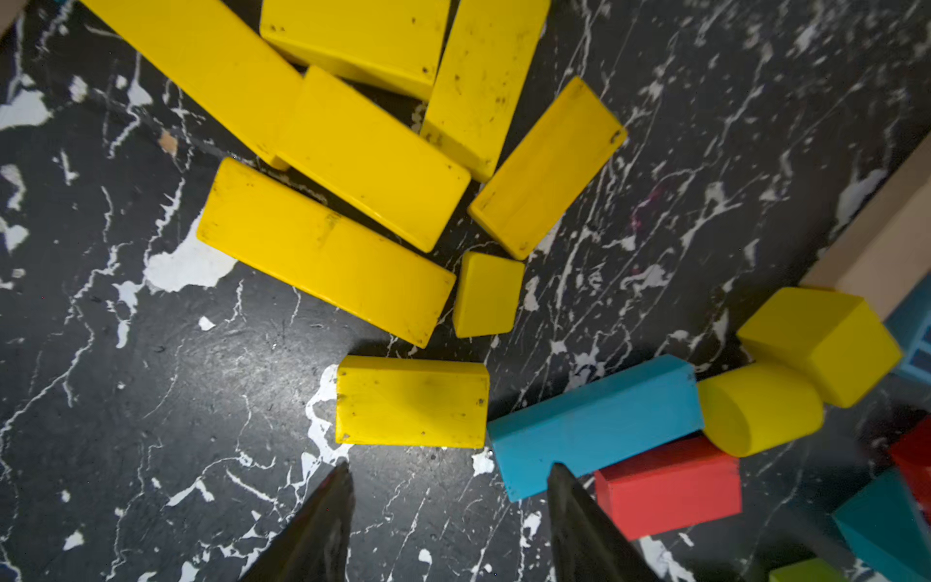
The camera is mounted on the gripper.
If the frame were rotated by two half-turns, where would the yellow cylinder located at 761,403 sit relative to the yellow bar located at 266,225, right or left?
right
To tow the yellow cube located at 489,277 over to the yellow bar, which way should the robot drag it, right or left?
left
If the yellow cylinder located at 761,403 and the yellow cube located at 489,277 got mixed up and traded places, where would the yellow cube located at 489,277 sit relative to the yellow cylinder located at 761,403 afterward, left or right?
right
